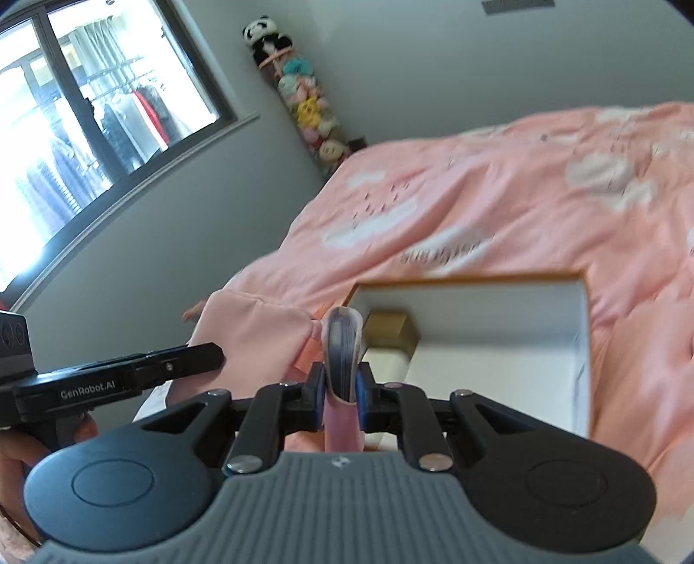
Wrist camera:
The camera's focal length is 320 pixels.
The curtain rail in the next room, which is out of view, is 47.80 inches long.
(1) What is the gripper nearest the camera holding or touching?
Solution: It is holding a pale pink, soft-looking item.
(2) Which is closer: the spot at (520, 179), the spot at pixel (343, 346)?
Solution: spot at pixel (343, 346)
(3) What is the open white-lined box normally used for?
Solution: Storing or packing things
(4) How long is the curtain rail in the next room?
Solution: The curtain rail in the next room is 47.80 inches long.
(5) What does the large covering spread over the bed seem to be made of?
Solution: It seems to be made of soft fabric.
